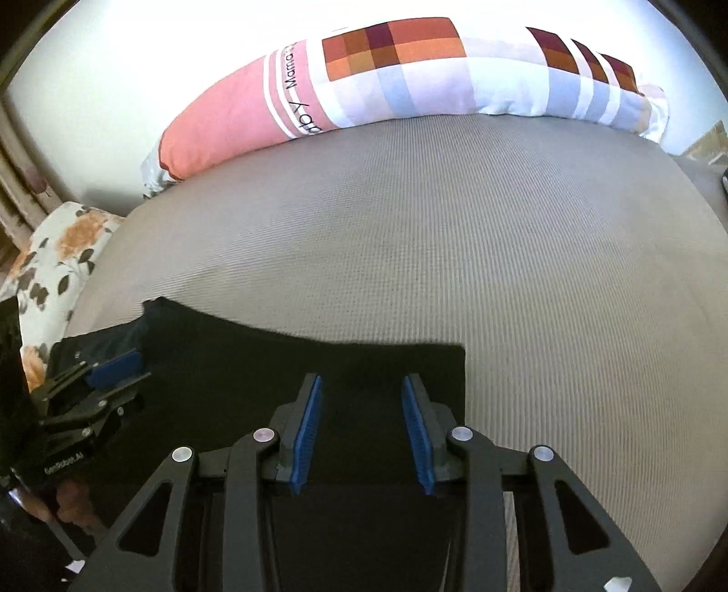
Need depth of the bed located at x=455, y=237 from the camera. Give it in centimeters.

In this image, the depth of the bed located at x=455, y=237 is roughly 19.1 centimeters.

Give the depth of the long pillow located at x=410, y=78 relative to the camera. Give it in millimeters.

The range from the camera to the long pillow located at x=410, y=78 is 246 millimeters.

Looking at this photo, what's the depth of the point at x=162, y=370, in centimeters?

In camera coordinates, the point at x=162, y=370 has a depth of 18.2 centimeters.

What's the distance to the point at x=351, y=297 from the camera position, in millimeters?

Relative to the camera, the point at x=351, y=297 sits at a depth of 187 millimeters.

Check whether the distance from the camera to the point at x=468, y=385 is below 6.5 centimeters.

No

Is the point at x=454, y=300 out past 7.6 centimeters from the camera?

Yes

